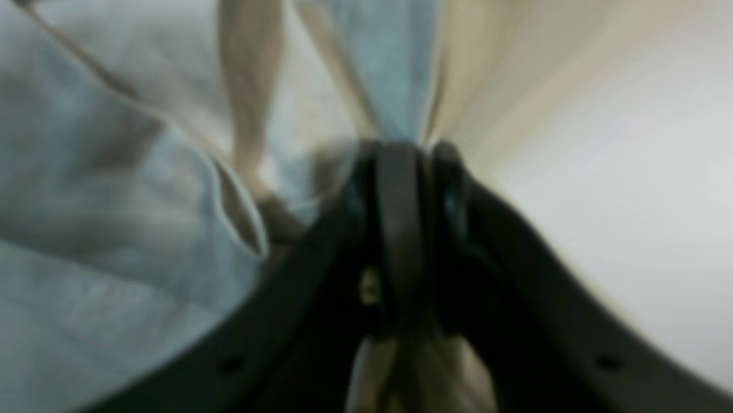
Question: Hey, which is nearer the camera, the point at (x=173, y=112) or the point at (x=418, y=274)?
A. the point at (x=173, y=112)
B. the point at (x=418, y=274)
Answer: B.

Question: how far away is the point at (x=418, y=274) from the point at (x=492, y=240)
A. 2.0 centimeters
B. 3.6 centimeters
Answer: A.

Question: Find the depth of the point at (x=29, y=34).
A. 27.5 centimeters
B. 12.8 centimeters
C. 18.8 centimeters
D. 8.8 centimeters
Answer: B.

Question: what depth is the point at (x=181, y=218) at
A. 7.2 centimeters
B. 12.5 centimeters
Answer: B.

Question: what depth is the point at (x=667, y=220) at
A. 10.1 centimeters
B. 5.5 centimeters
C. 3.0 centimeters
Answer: A.

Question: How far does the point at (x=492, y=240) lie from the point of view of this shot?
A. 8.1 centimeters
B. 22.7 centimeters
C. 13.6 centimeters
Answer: A.

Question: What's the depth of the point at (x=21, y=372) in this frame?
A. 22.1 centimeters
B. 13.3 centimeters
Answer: B.

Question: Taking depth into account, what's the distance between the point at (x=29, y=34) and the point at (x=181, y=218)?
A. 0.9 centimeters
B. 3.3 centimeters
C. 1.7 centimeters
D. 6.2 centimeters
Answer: D.

